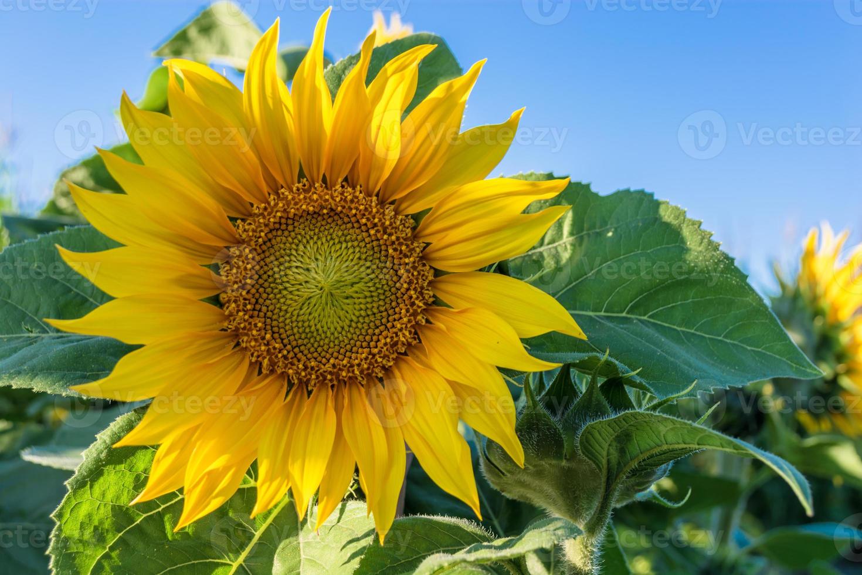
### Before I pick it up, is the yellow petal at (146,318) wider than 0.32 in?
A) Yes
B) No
A) Yes

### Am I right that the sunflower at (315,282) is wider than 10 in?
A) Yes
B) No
B) No

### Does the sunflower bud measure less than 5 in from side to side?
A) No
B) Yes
B) Yes

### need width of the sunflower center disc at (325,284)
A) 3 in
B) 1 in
A) 3 in

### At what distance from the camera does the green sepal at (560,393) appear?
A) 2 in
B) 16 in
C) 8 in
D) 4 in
B) 16 in

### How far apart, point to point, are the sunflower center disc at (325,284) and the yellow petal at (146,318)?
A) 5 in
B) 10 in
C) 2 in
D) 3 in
D) 3 in

